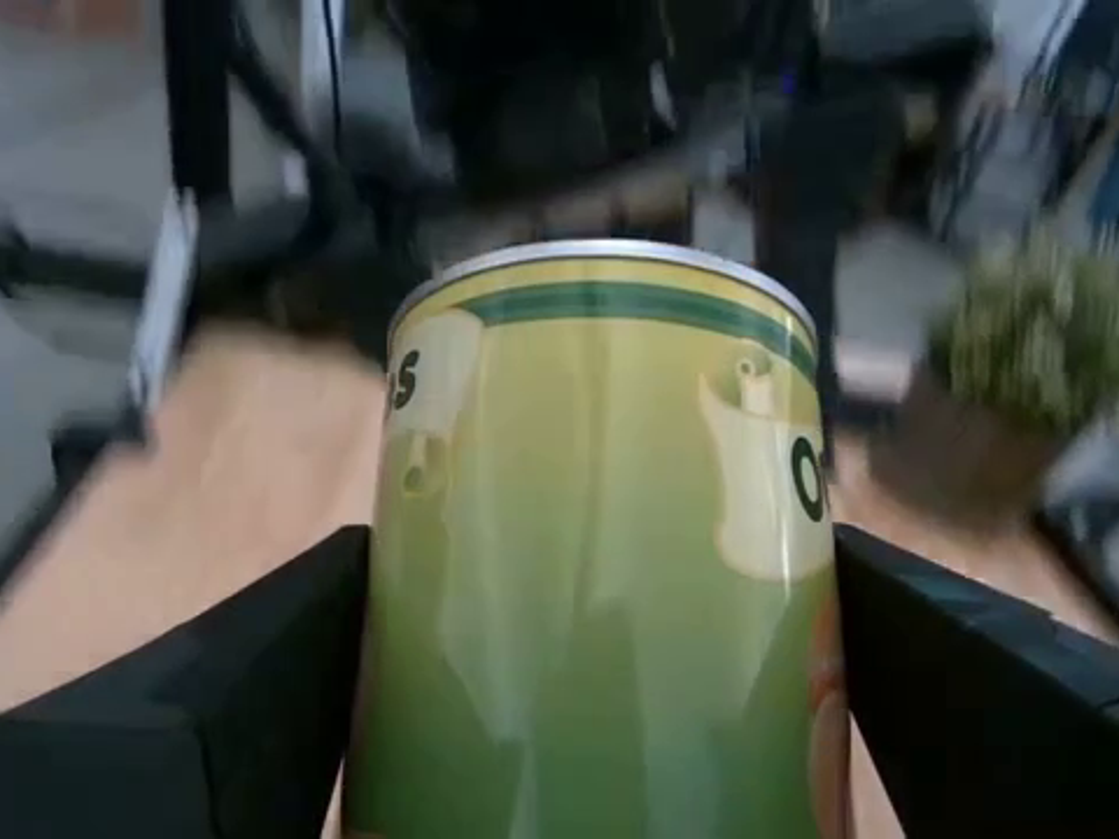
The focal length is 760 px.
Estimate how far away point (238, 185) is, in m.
0.607
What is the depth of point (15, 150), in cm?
269.3
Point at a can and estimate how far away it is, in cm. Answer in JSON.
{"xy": [607, 695], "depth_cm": 7.2}
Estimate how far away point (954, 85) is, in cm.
16.0
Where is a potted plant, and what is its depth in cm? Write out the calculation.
Pixel: (1040, 364)
Opposite edges: (970, 520), (1097, 256)
Span in pixels = √((1097 - 970)² + (520 - 256)²) = 293 px
Actual span ≈ 21.4 cm
Depth = focal length · actual span / span in pixels = 760 · 21.4 / 293 = 55.5 cm
